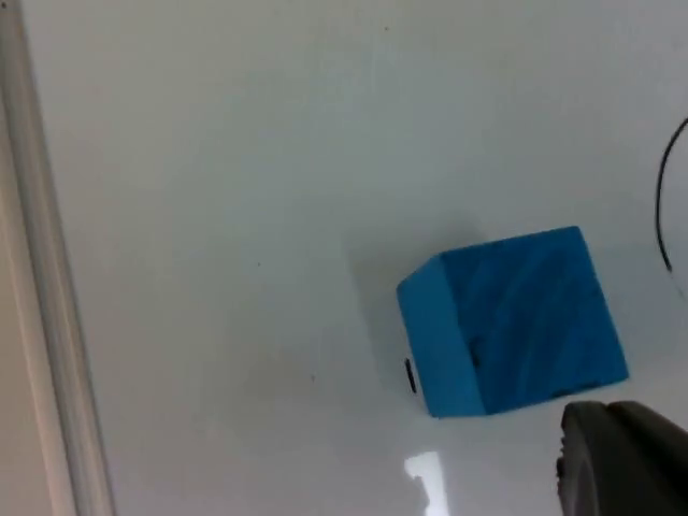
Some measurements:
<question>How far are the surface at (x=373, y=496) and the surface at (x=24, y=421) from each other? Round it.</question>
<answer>5 inches</answer>
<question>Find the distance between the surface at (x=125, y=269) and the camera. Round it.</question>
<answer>9 inches</answer>
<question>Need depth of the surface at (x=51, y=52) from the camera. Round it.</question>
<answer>10 inches</answer>
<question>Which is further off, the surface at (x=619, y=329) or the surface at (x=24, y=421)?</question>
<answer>the surface at (x=619, y=329)</answer>
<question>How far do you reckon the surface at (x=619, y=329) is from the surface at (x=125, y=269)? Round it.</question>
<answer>8 inches</answer>
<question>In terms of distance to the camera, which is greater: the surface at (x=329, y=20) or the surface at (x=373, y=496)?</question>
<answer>the surface at (x=329, y=20)</answer>
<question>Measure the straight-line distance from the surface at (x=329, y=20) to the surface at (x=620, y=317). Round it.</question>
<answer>7 inches</answer>
